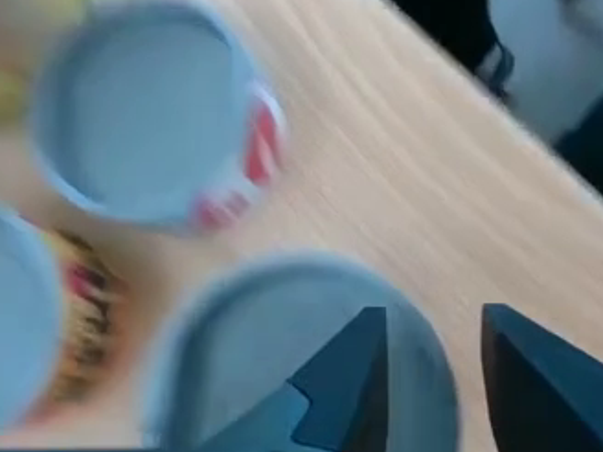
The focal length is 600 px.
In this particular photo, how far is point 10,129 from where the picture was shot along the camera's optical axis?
212mm

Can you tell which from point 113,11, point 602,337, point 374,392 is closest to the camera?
point 374,392

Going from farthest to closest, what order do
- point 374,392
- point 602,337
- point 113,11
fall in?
1. point 113,11
2. point 602,337
3. point 374,392

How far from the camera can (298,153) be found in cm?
18.3

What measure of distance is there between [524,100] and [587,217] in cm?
93.4

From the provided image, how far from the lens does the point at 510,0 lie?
107.8cm

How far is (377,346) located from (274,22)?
137 millimetres

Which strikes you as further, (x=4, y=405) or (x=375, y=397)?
(x=4, y=405)

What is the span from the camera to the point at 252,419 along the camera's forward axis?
0.066m

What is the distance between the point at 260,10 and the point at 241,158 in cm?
6.2

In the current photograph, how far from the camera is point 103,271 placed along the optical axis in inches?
7.42

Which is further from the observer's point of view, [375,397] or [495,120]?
[495,120]

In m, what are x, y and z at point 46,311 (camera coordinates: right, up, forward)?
(-0.066, -0.023, 0.166)

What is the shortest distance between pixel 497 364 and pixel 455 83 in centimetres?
10.9

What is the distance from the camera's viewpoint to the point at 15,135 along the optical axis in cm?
21.1

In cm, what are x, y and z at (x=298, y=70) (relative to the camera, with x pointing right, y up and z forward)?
(0.0, 4.9, 18.8)

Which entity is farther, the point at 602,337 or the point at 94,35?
the point at 94,35

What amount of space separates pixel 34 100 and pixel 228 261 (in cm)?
7.0

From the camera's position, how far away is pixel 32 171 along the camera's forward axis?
0.677 ft

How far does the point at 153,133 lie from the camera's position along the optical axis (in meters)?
0.172

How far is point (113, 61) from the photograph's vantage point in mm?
179

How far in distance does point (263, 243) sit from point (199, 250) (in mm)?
20

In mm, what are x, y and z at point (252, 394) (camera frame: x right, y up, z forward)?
(-10, -36, 130)
